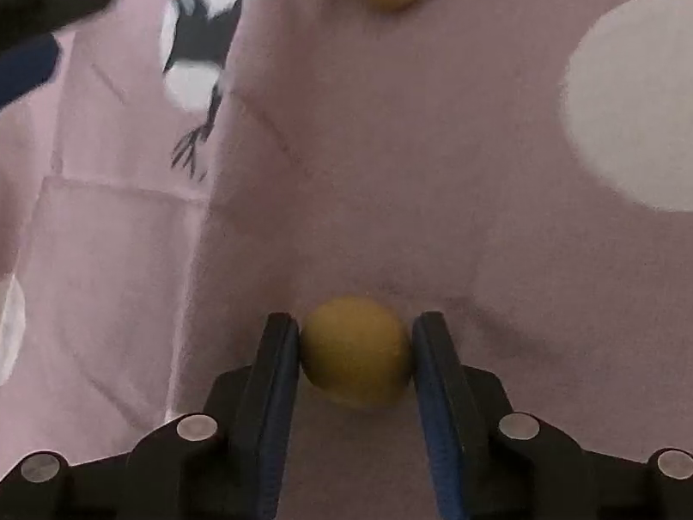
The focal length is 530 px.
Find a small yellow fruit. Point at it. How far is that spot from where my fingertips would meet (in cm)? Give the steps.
Where the fingertips would meet: pixel (360, 337), depth ≈ 12.9 cm
Small yellow fruit: pixel (355, 345), depth ≈ 10.8 cm
Forward = object depth − fingertip depth = 10.8 − 12.9 = -2.1 cm
Right of the fingertips ≈ -0.1 cm
Down from the fingertips ≈ -0.4 cm
Straight-line distance = √(forward² + right² + down²) = √((-2.1)² + (-0.1)² + (-0.4)²) = 2.1 cm
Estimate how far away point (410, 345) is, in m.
0.11
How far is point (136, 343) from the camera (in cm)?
17.0
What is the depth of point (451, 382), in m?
0.09
